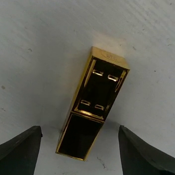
Guess the length of the black-gold tube at (95, 93). Answer in mm. Just the number.
Answer: 76
Check whether the width of the black-gold tube at (95, 93) is under 10 mm. Reply YES or NO.
Answer: NO
Depth of the black-gold tube at (95, 93) from the viewer in mm? Just the number.
Answer: 116
